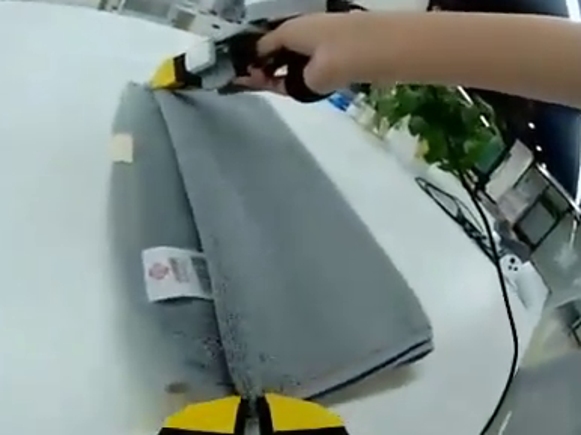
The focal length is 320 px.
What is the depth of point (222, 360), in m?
0.130
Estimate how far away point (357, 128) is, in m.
0.802
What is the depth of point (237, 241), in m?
0.170
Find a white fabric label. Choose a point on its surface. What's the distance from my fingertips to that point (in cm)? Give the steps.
Where the fingertips would meet: pixel (260, 373), depth ≈ 12.4 cm
White fabric label: pixel (175, 273), depth ≈ 15.0 cm
Forward = object depth - fingertip depth = 15.0 - 12.4 = 2.6 cm
Right of the fingertips ≈ -4.2 cm
Down from the fingertips ≈ -3.9 cm
Distance = sqrt(forward^2 + right^2 + down^2) = sqrt(2.6^2 + (-4.2)^2 + (-3.9)^2) = 6.3 cm
